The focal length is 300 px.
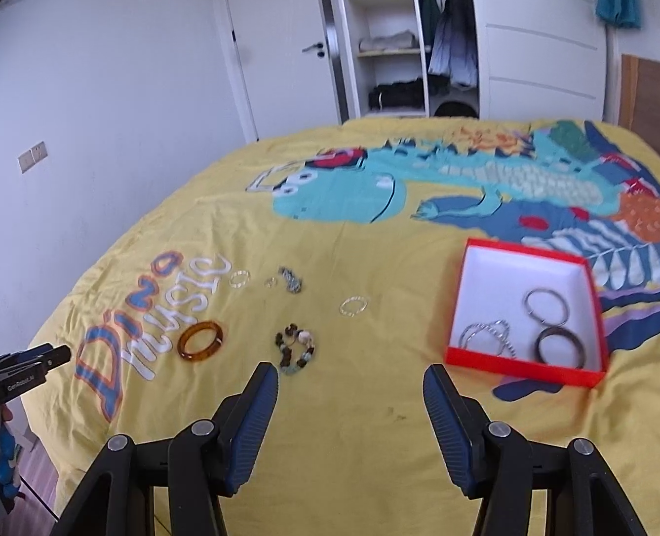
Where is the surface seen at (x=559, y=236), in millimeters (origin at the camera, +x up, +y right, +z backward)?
(63, 395, -419)

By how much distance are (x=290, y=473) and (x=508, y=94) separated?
1.69 meters

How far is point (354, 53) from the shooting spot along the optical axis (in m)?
1.32

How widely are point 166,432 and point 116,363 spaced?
0.18 m

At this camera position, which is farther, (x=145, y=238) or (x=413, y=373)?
(x=145, y=238)

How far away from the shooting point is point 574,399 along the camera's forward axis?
0.23 metres

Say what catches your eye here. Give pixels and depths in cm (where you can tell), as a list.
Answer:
- dark ring (538,355)
- brown beaded bracelet (294,347)
- amber bangle (185,345)
- silver chain bracelet (486,335)
- red box (517,366): 27.0 cm
- silver ring (527,303)

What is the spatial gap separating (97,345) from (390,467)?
1.770ft

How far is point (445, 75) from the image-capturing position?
1281mm

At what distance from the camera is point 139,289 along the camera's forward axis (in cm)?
55.2

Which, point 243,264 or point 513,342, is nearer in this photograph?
point 513,342

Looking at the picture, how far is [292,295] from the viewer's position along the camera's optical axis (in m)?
0.46

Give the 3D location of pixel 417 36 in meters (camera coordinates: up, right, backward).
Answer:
(1.320, 0.456, -1.302)

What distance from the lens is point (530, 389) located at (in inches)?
10.21

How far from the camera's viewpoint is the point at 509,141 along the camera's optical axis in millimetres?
835

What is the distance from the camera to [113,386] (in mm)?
359

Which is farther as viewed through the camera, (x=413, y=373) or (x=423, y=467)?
(x=413, y=373)

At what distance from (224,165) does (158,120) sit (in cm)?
97.8
